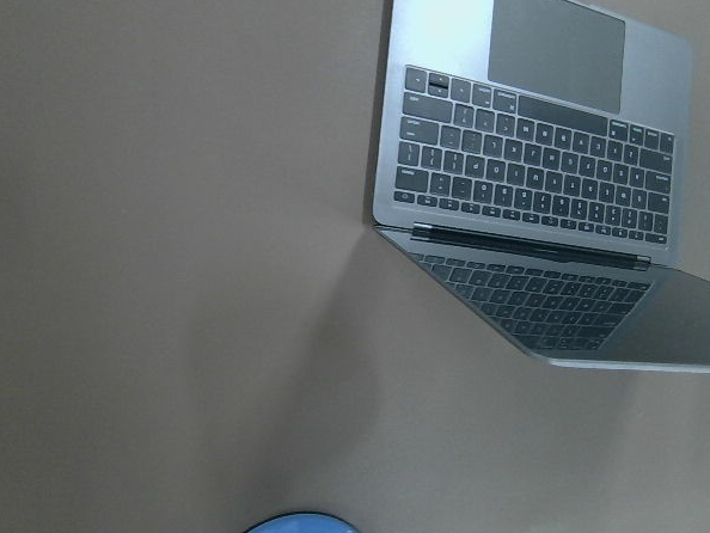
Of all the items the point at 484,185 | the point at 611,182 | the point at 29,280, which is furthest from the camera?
the point at 611,182

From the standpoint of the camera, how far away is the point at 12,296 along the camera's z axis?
331 mm

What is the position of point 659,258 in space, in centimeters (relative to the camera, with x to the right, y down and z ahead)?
(27.6, -0.7, 50.2)

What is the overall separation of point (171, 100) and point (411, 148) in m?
0.17

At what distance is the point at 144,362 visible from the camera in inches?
14.02

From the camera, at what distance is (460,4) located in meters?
0.43

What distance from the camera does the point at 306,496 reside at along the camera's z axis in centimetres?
39.2

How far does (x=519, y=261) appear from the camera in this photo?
38.7 centimetres

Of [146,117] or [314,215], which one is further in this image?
[314,215]

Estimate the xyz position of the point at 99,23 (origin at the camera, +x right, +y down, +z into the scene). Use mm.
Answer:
(-159, -152, 350)

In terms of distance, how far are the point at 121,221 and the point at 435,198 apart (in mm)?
220

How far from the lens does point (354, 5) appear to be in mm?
409

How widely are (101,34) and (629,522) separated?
57.4 cm

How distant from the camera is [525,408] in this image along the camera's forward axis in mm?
459

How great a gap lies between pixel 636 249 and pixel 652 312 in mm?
186

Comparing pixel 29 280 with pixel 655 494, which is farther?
pixel 655 494

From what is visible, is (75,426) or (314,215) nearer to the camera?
(75,426)

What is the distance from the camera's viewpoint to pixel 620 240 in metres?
0.48

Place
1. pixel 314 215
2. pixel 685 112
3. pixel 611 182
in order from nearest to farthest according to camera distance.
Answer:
1. pixel 314 215
2. pixel 611 182
3. pixel 685 112

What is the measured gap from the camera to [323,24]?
40.1 centimetres

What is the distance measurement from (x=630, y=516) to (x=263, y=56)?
0.50 m

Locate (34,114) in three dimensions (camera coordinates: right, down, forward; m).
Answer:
(-0.193, -0.092, 0.337)

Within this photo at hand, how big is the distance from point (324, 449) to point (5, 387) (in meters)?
0.21
